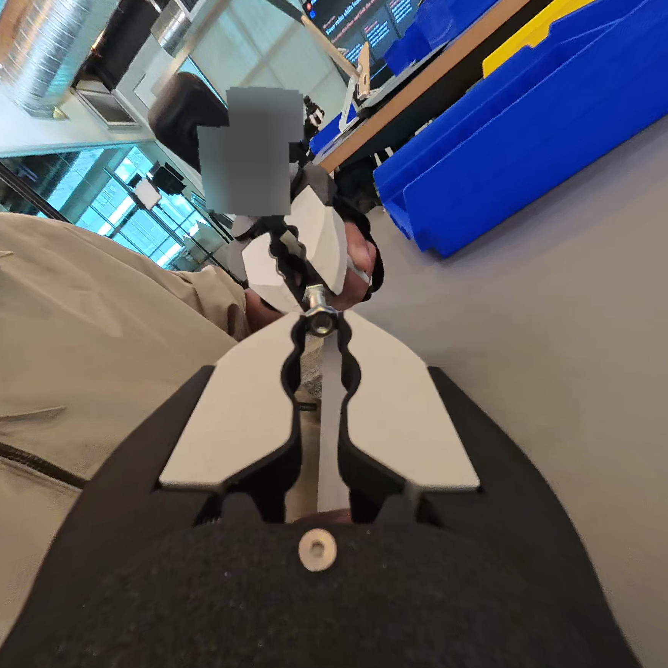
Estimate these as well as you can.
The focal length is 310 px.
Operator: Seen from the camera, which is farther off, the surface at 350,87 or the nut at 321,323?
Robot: The surface at 350,87 is the farther one.
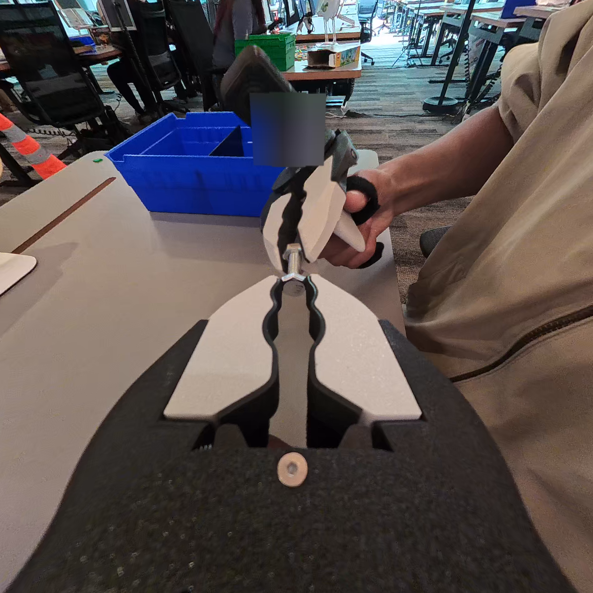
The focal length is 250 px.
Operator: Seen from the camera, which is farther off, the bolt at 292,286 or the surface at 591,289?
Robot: The surface at 591,289 is the farther one.
